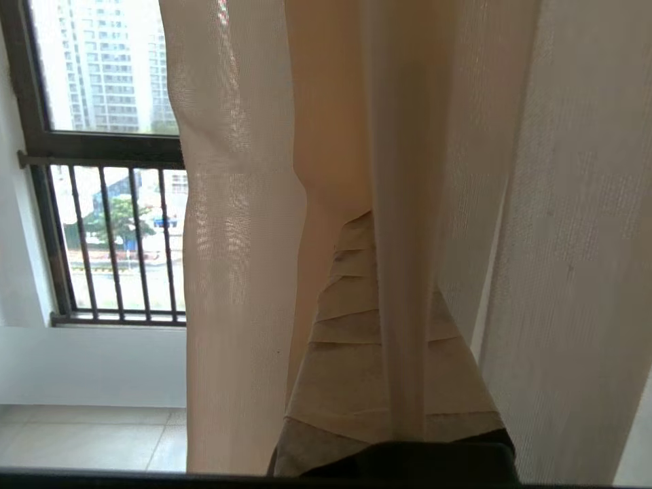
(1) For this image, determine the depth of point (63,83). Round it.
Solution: 1.71m
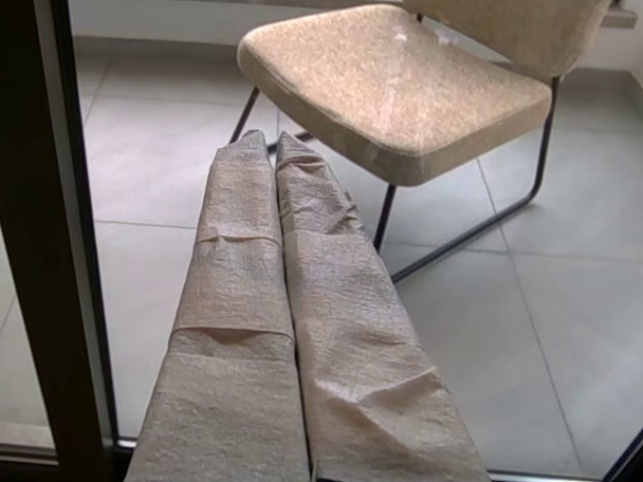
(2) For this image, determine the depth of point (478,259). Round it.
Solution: 1.64m
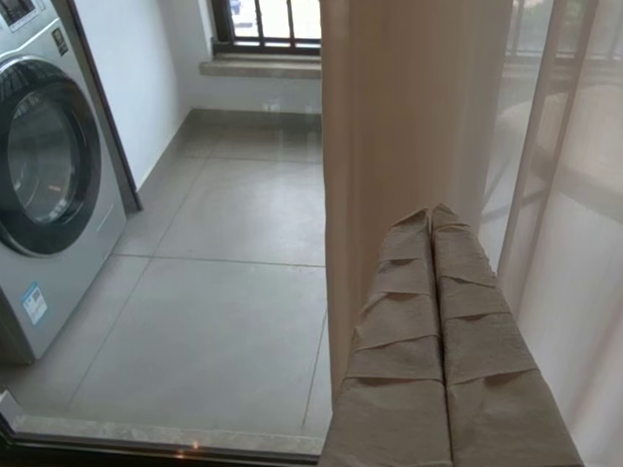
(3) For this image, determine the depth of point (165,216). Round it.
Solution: 1.90m
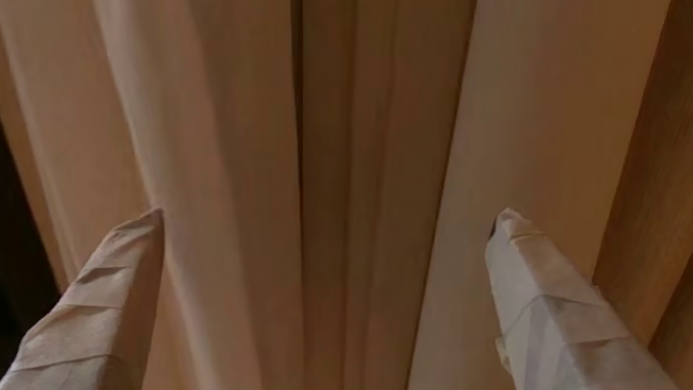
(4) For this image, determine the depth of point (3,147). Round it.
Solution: 0.43m
